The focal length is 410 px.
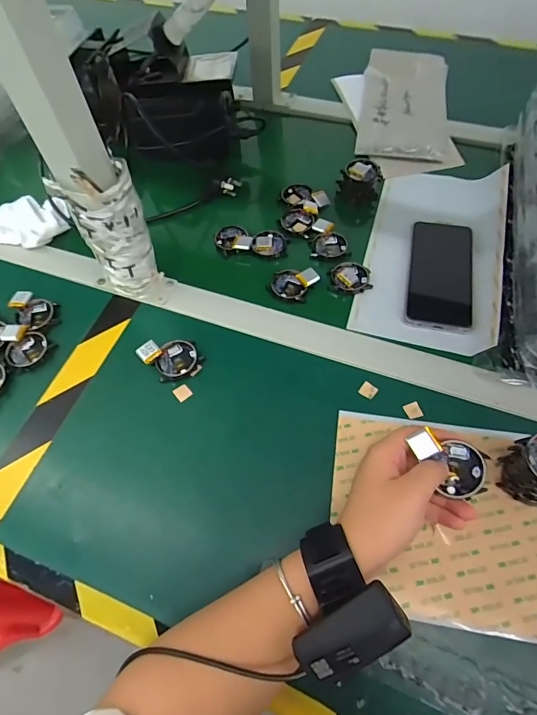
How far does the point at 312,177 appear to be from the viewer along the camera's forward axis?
0.775 metres

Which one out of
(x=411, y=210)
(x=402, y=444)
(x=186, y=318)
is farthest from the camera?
(x=411, y=210)

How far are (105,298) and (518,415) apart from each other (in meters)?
0.474

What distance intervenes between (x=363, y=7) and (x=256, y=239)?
1.047m

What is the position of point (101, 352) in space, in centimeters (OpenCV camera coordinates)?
(-18.9, -0.6, 46.8)

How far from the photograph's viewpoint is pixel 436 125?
646 millimetres

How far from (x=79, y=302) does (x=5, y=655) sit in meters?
0.940

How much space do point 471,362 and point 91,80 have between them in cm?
64.4

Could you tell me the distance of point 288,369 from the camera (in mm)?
478

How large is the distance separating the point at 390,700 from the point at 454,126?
0.723 metres

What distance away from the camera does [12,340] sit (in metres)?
0.462

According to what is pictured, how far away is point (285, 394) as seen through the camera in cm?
48.1

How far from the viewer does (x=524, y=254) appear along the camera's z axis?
44.6 centimetres

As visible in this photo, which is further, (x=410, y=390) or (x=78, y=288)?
(x=78, y=288)

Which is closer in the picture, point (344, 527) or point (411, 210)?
point (344, 527)

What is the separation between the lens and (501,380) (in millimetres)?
415

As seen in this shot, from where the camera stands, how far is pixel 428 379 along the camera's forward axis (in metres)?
0.431

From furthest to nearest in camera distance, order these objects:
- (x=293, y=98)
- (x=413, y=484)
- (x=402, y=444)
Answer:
(x=293, y=98)
(x=402, y=444)
(x=413, y=484)

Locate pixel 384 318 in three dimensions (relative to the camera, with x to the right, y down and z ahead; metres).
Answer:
(0.134, -0.046, 0.482)

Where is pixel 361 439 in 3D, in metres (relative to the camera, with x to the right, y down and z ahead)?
(0.091, 0.080, 0.404)

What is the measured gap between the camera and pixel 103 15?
0.981 m

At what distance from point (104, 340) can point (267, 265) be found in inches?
8.70

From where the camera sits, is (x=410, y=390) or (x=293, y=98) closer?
(x=410, y=390)
